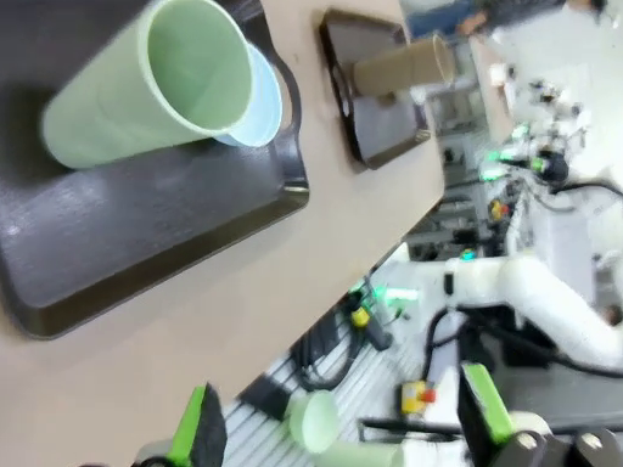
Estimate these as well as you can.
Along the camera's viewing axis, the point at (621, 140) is 3894 millimeters out.
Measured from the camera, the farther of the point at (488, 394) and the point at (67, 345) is the point at (67, 345).
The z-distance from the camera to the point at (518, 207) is 2561 millimeters.
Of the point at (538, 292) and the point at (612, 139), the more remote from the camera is the point at (612, 139).
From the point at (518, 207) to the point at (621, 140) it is 2588 millimeters.
